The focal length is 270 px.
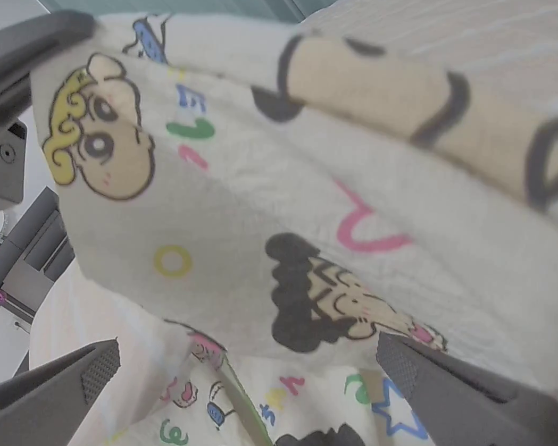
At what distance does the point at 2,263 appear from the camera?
4.523ft

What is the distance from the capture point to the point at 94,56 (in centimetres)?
6.1

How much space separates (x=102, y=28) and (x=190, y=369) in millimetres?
193

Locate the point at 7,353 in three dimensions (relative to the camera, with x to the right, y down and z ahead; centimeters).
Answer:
(-214.8, 111.8, 146.0)

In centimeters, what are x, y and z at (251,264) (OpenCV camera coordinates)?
(-0.9, 1.4, 8.9)

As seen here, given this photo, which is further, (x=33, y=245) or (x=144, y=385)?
(x=33, y=245)

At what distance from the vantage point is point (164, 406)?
0.156 m

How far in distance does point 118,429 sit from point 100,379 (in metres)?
0.163

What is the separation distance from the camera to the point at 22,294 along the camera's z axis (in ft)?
5.002

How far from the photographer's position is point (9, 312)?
1.486 metres

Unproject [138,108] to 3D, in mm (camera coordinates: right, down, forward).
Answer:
(-38, -31, 65)

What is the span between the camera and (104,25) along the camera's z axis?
0.059 meters

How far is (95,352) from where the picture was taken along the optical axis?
0.071 meters

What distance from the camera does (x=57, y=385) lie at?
4.9 centimetres

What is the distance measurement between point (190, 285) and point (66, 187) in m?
0.054

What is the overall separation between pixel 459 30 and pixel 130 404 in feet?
1.588

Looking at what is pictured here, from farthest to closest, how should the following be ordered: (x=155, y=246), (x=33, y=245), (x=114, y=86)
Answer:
(x=33, y=245)
(x=155, y=246)
(x=114, y=86)

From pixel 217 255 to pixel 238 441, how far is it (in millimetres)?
93

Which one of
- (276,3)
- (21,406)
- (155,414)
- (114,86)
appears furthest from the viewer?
(276,3)

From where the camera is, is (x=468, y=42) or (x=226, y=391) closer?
(x=226, y=391)

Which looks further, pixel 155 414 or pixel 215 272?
pixel 155 414

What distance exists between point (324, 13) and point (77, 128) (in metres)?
1.054

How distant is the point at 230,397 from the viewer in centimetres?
13.1
